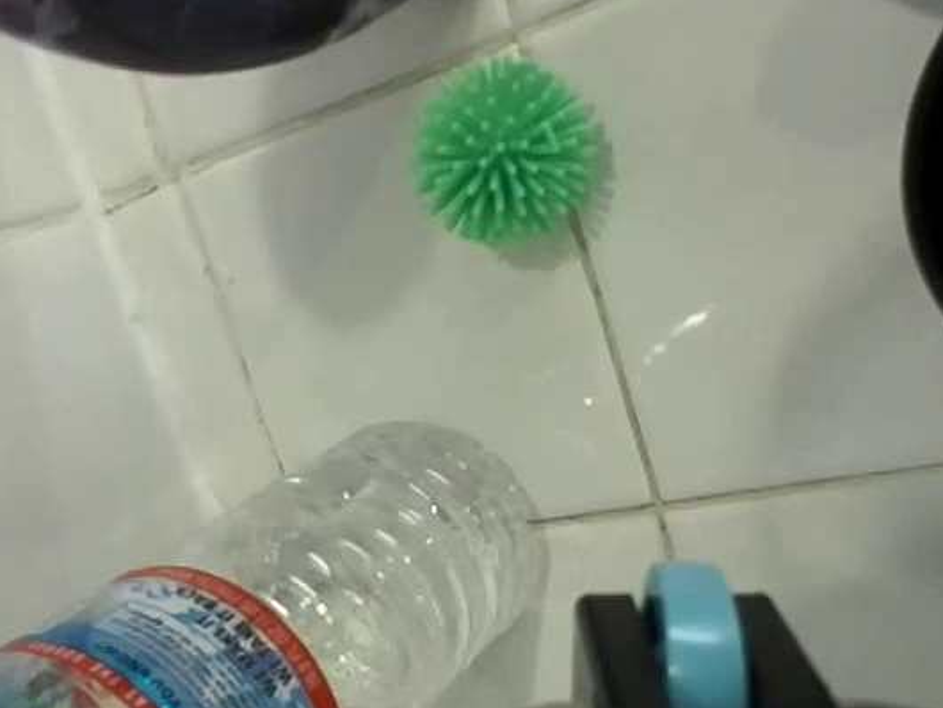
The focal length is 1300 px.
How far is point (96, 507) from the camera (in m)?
0.356
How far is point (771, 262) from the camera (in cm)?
27.7
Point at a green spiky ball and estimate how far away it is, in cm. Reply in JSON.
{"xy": [507, 132], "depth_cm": 26.6}
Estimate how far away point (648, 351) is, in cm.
29.9
